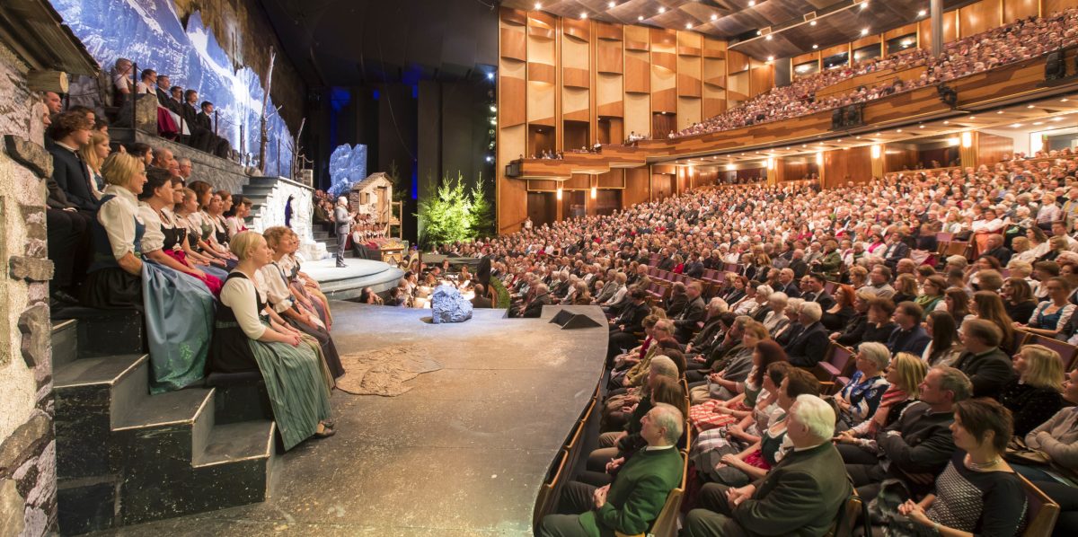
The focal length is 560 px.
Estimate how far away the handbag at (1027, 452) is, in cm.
213.1
